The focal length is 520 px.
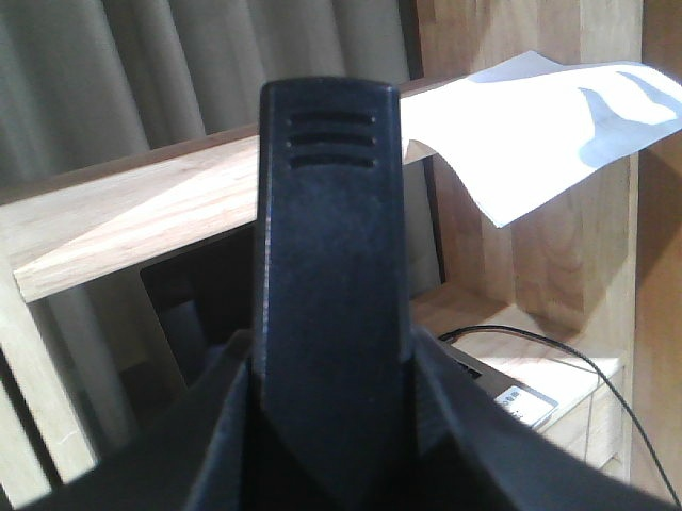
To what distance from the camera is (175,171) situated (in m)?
0.435

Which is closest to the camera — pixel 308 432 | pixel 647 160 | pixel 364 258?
pixel 308 432

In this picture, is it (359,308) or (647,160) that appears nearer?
(359,308)

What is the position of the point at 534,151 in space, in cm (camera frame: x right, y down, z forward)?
(15.8, -6.2, 40.2)

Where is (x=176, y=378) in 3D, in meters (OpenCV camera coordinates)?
(-0.202, 0.196, 0.708)

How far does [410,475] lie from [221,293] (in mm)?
568

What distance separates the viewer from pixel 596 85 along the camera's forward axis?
18.79 inches

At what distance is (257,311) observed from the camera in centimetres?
9.6

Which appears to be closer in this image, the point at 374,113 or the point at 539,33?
the point at 374,113

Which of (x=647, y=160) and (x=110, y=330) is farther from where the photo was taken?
(x=110, y=330)

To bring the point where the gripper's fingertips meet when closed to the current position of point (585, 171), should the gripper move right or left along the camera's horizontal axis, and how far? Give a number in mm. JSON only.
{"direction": "right", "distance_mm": 194}

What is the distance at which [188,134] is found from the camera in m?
0.663

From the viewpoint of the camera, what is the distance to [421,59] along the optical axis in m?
0.806

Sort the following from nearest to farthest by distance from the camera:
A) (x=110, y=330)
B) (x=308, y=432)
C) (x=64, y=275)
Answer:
(x=308, y=432), (x=64, y=275), (x=110, y=330)

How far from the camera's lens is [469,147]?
392mm

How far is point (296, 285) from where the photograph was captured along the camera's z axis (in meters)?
0.096

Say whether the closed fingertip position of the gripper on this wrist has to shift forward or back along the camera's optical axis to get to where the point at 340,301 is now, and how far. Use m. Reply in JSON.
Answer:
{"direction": "back", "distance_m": 0.025}

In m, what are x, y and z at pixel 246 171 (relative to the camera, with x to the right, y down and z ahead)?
(-0.060, -0.045, 0.391)

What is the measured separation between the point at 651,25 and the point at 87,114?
612 millimetres

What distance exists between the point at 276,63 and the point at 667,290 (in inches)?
22.11

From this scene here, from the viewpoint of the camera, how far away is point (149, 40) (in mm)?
630

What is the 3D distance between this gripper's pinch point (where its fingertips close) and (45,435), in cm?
23.2

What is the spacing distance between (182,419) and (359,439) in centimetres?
2.6

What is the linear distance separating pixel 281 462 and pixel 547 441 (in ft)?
0.117

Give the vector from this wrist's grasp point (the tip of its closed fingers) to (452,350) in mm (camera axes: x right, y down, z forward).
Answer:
(163, 125, 566)

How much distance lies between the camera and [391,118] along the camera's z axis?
108mm
